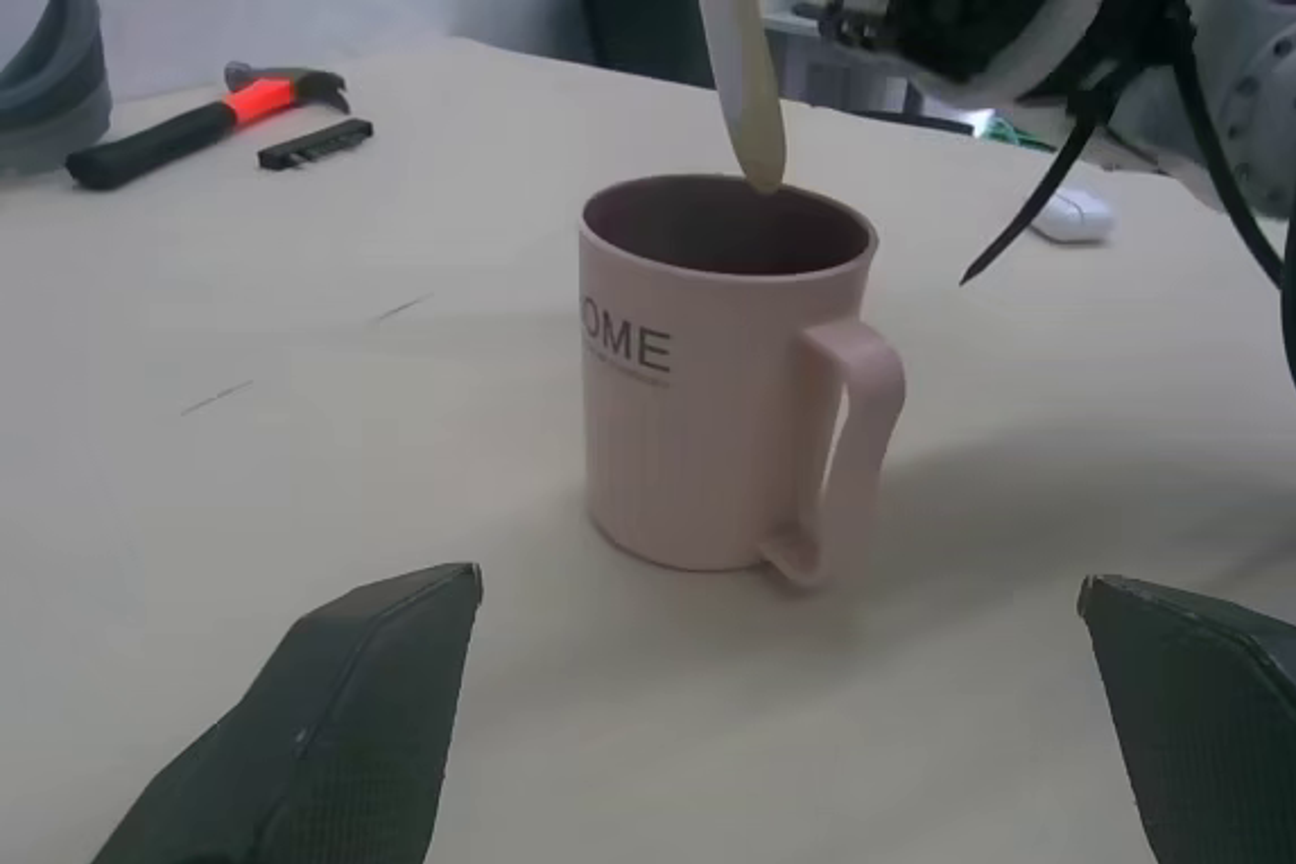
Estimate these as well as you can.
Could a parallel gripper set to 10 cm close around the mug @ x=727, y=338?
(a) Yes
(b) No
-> (a) Yes
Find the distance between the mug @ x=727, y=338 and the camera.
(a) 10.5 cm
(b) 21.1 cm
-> (b) 21.1 cm
